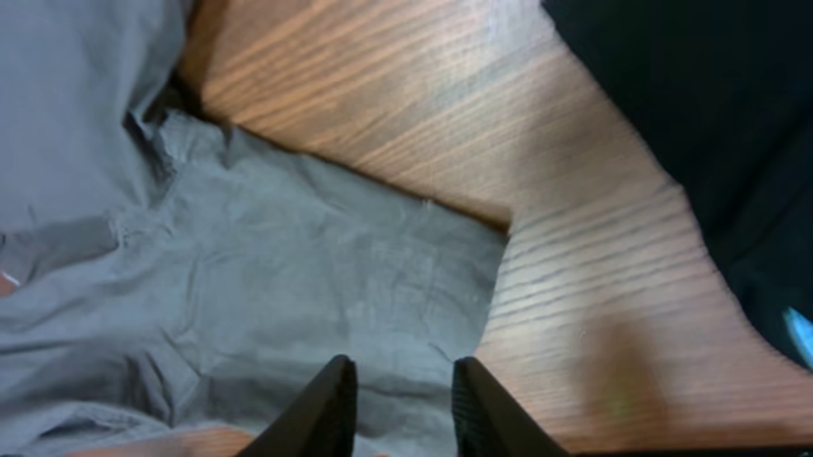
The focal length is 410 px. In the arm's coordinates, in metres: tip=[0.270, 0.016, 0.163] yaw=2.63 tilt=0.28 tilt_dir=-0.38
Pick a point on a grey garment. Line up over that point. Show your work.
Grey garment: pixel (267, 265)
Going straight down, the gripper lands at: (483, 161)
Gap right in the picture ≈ -0.162 m
Gap up in the picture ≈ -0.101 m
Picture right, in the arm's axes = (cos(yaw), sin(yaw)) = (cos(2.63), sin(2.63)) = (-0.872, 0.490)
Picture up, in the arm's axes = (-sin(yaw), cos(yaw)) = (-0.490, -0.872)
Move = gap right × picture right + gap up × picture up = -0.162 × (-0.872, 0.490) + (-0.101) × (-0.490, -0.872) = (0.191, 0.009) m
Goal = tip + move = (0.270, 0.016) + (0.191, 0.009) = (0.461, 0.025) m
Length of the move = √(0.191² + 0.009²) = 0.191 m
Lined up before moving (within 0.02 m)? 0.191 ≥ 0.02, so no
